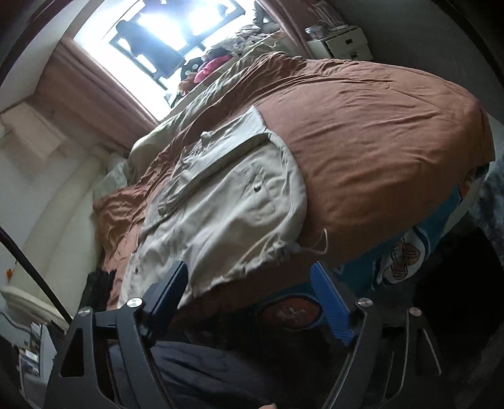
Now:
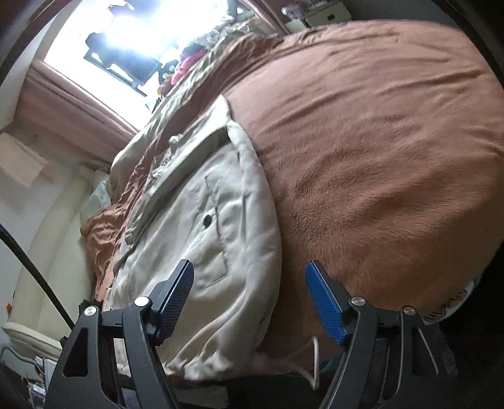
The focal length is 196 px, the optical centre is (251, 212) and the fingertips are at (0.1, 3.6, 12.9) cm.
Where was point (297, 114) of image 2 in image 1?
[315, 134]
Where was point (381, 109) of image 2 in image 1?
[362, 137]
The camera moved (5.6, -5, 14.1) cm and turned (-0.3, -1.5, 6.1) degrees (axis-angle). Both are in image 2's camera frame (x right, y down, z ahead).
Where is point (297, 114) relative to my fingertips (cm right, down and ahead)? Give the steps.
Same point in image 1: (315, 134)
Lens distortion: too large to triangulate
Depth by eye ≈ 22.8 cm
Right of the camera ≈ 6.1 cm
Down from the camera ≈ -12.8 cm
Offset = (right, down, depth) − fingertips = (6.1, -12.8, 22.8) − (0.1, 3.6, 12.9) = (6.0, -16.4, 9.9) cm
Would the fingertips close on that exact spot? no
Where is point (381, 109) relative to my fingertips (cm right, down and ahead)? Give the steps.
Same point in image 1: (362, 137)
Lens distortion: too large to triangulate
Depth by eye ≈ 15.2 cm
Right of the camera ≈ 14.0 cm
Down from the camera ≈ -11.1 cm
Offset = (right, down, depth) − fingertips = (14.0, -11.1, 15.2) − (0.1, 3.6, 12.9) = (13.9, -14.7, 2.3) cm
Would the fingertips close on that exact spot? no
